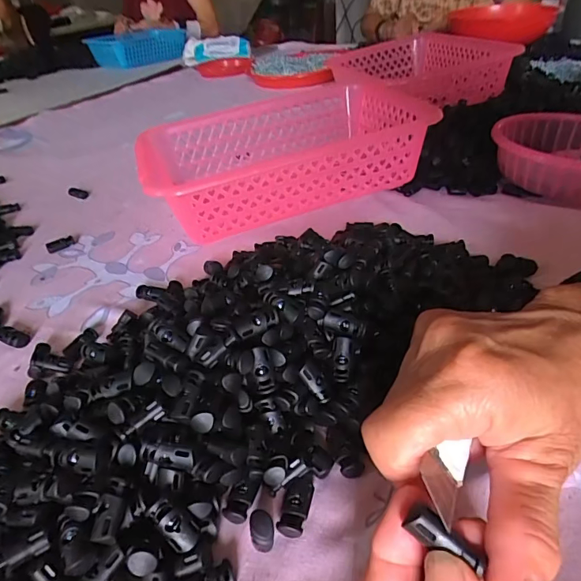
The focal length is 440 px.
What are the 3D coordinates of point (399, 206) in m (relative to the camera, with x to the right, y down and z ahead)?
(0.117, -0.090, 0.472)

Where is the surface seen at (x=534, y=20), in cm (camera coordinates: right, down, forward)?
(55.4, -61.3, 100.6)

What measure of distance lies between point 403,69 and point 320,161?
51.4cm

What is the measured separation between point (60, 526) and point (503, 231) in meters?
0.404

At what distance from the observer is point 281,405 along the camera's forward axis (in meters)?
0.254

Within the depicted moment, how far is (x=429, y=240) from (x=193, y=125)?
0.322 meters

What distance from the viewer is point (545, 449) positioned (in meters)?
0.162

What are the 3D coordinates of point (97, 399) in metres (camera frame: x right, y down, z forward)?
(-0.108, 0.061, 0.248)

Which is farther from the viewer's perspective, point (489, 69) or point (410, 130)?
point (489, 69)

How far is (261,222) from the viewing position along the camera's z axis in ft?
1.485

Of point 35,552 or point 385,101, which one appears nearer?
point 35,552

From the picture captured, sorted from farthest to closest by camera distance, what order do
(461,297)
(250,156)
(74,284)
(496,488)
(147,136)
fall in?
(250,156), (147,136), (74,284), (461,297), (496,488)

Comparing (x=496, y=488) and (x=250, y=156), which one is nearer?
(x=496, y=488)

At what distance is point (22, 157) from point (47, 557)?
0.690 meters

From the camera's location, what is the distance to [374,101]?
541mm

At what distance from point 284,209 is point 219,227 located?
0.069m

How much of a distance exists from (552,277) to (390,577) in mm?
301

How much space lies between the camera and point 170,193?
39.0 centimetres

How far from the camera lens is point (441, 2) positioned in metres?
1.193

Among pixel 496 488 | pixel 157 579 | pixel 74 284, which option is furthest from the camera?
pixel 74 284

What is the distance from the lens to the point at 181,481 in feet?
0.715

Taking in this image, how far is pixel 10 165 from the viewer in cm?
67.6

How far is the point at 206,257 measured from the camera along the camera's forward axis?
432 millimetres
